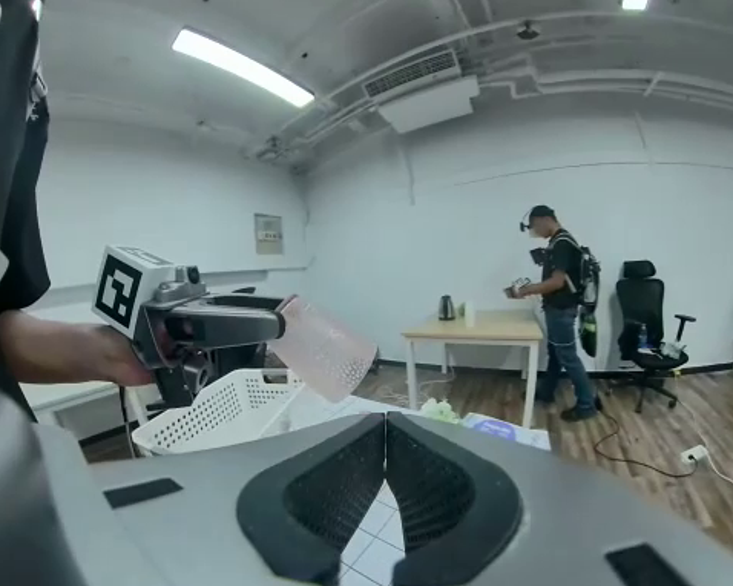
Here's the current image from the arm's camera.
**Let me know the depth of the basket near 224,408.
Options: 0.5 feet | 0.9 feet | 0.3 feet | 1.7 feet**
1.7 feet

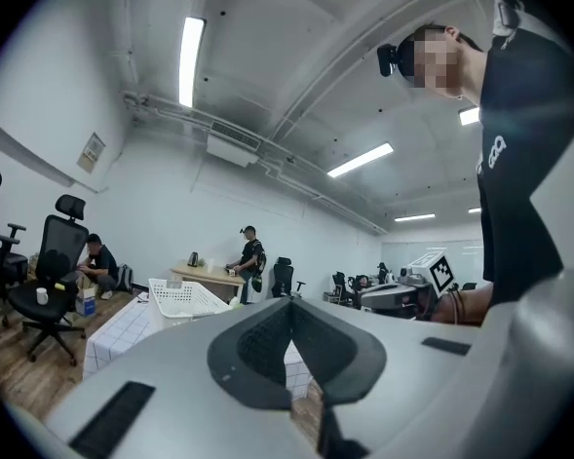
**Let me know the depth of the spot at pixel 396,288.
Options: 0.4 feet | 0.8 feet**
0.8 feet

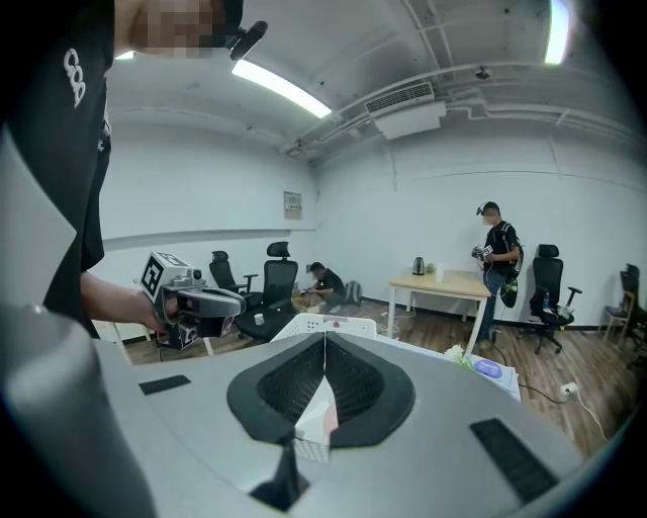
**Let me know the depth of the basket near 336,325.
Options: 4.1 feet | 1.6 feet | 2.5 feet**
1.6 feet

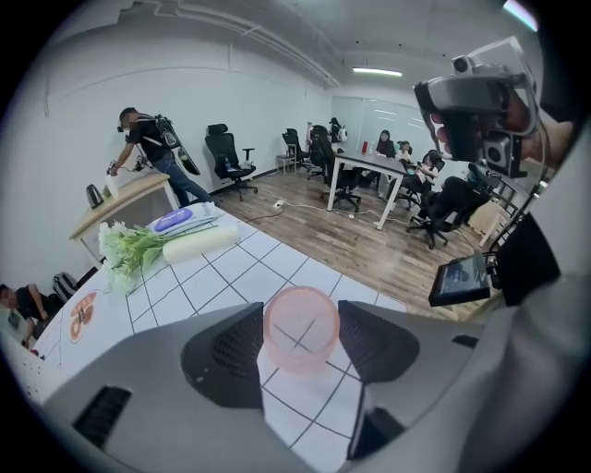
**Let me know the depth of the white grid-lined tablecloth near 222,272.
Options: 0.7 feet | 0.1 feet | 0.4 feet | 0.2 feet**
0.7 feet

